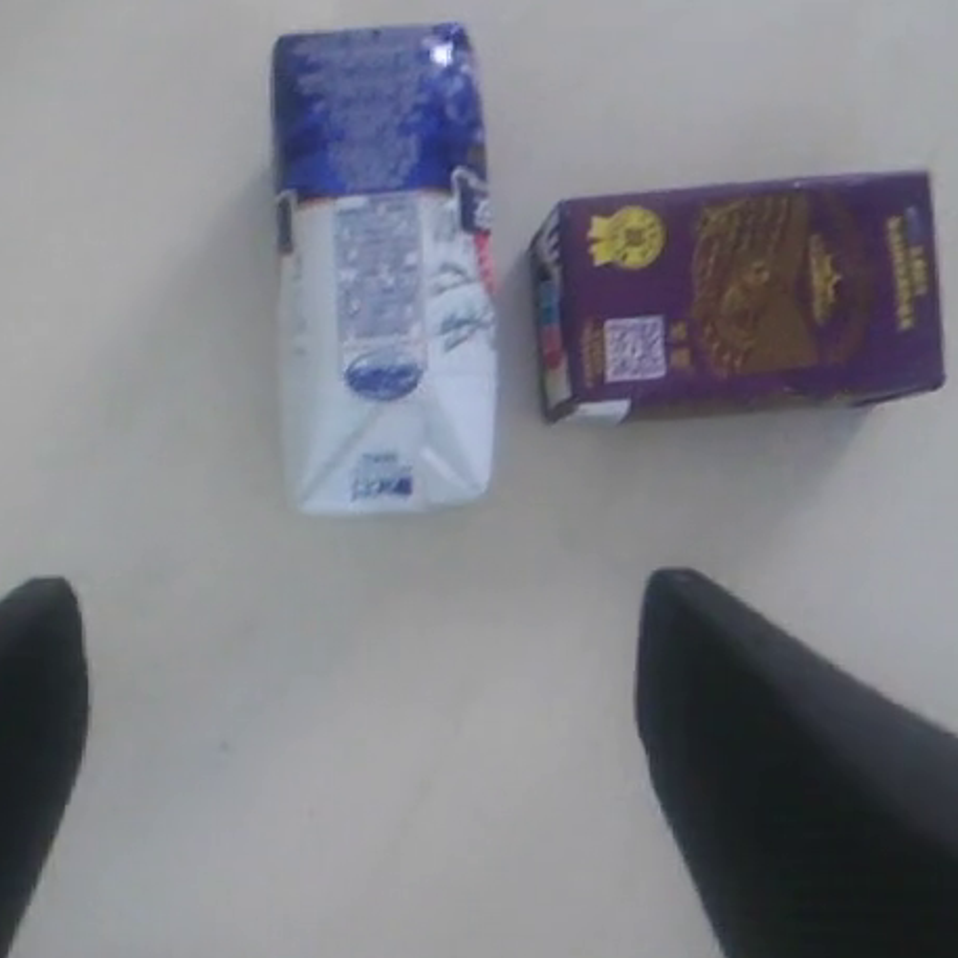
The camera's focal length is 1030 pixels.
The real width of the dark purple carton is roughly 2.0 inches.
